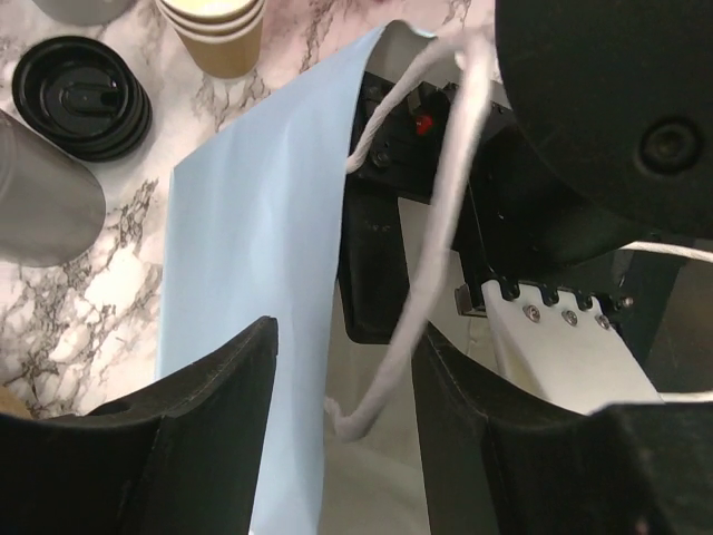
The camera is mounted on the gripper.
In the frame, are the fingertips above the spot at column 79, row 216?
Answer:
nope
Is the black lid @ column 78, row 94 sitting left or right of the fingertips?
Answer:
left
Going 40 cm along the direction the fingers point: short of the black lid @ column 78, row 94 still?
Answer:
nope
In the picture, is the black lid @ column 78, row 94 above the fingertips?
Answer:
yep
